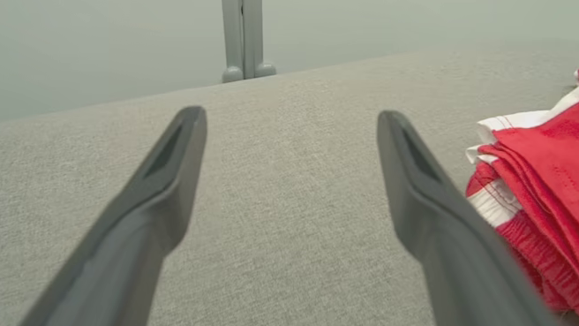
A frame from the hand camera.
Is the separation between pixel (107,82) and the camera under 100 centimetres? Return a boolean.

true

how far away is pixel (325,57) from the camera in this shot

87.6 centimetres

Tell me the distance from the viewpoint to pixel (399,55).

53.8 centimetres

